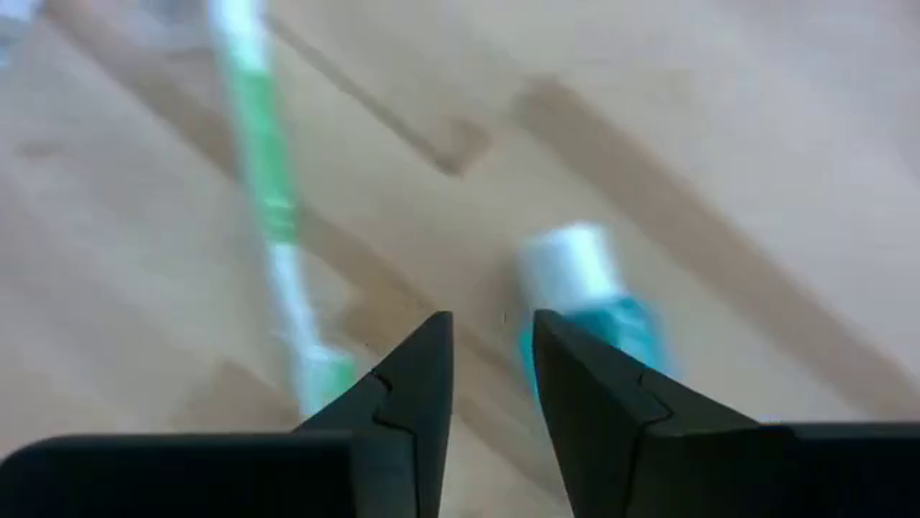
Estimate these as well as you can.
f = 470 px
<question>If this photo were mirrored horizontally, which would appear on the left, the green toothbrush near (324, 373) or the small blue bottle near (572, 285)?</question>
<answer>the small blue bottle</answer>
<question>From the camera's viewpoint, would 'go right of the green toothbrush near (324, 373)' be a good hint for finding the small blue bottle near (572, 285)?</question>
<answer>yes</answer>
